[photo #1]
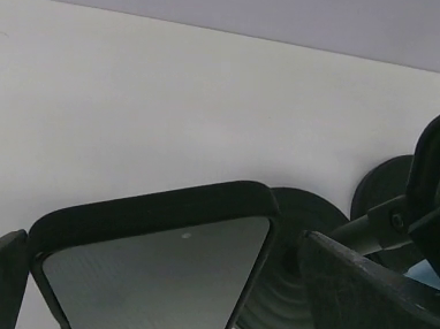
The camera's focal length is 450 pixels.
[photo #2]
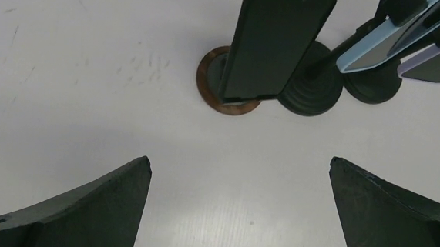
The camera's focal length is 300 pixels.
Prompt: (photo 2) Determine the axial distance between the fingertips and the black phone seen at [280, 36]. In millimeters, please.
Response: Estimated 146 mm.

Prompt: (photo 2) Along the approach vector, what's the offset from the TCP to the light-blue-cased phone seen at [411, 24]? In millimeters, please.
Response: About 134 mm.

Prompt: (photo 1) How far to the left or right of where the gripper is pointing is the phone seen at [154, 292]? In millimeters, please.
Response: Around 3 mm to the left.

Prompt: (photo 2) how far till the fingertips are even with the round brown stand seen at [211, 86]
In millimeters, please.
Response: Approx. 198 mm.

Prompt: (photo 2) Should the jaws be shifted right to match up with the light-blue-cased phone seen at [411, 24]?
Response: Yes

